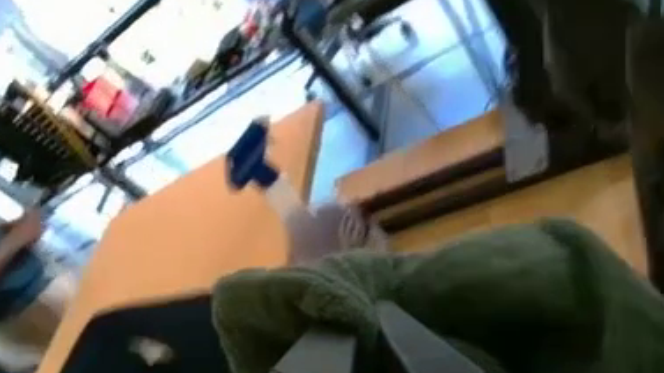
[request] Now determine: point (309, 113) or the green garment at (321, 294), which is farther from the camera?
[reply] My answer is point (309, 113).
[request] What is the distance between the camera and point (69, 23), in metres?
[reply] I'd say 3.417 m.
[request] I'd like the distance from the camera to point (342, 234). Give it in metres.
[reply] Its depth is about 0.725 m.
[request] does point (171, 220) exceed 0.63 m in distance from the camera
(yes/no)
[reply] yes
